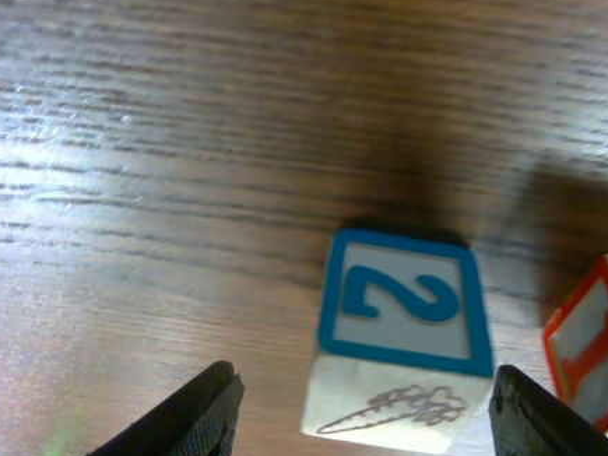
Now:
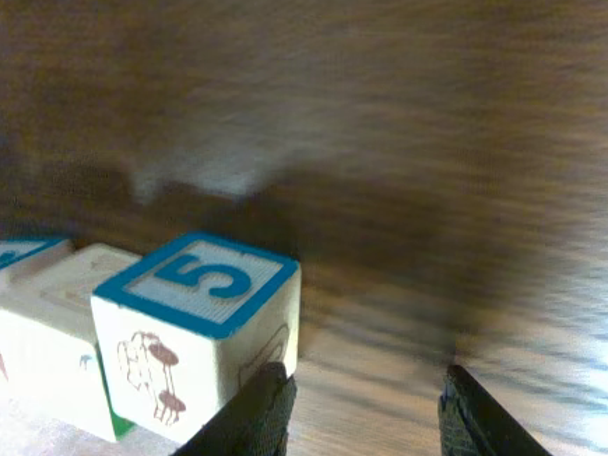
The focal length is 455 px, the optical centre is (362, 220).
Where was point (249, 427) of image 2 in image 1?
on the gripper
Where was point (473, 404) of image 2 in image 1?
on the gripper
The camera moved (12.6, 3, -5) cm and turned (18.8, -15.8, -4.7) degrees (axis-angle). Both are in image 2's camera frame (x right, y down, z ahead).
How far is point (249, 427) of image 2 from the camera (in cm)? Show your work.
In image 1: it moves with the camera, so can't triangulate
Depth by eye ≈ 6.7 cm
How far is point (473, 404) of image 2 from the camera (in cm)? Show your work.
In image 1: it moves with the camera, so can't triangulate
Depth by eye ≈ 7.3 cm
